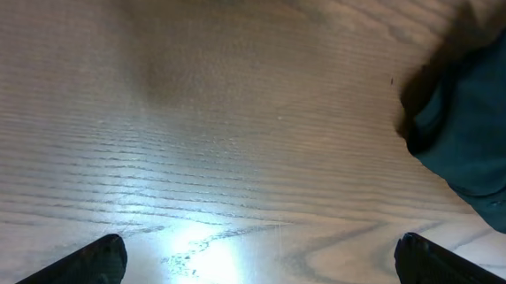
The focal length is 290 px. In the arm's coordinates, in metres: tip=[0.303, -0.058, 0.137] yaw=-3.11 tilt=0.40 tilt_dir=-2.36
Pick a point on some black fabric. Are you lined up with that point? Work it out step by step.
Black fabric: at (475, 134)
Going straight down, the gripper lands at: (207, 155)
Gap right in the image ≈ 0.231 m
Gap up in the image ≈ 0.017 m
Image right, in the arm's axes = (cos(yaw), sin(yaw)) = (cos(-3.11), sin(-3.11)) = (-1.000, -0.032)
Image up, in the arm's axes = (-sin(yaw), cos(yaw)) = (0.032, -1.000)
Move = gap right × image right + gap up × image up = 0.231 × (-1.000, -0.032) + 0.017 × (0.032, -1.000) = (-0.230, -0.024) m
Target = tip + move = (0.303, -0.058) + (-0.230, -0.024) = (0.073, -0.082) m
Length of the move = √((-0.230)² + (-0.024)²) = 0.231 m
Lined up (within 0.02 m)? 0.231 ≥ 0.02, so no
